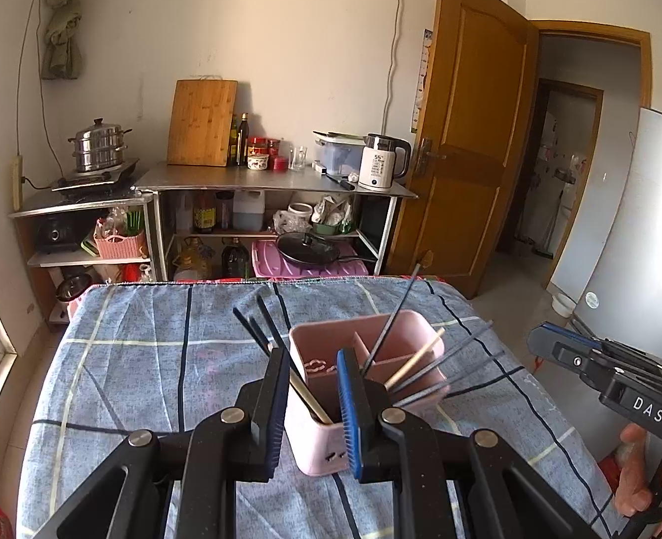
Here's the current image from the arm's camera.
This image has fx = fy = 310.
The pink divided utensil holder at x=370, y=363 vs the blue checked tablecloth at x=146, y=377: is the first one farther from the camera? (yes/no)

No

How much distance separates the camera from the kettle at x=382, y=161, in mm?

About 1218 millimetres.

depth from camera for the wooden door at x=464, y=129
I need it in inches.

52.7 inches, roughly.

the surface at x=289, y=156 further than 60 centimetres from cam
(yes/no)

Yes

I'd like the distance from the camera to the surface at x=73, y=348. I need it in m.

0.331 metres from the camera.

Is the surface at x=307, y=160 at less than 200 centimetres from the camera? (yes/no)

Yes

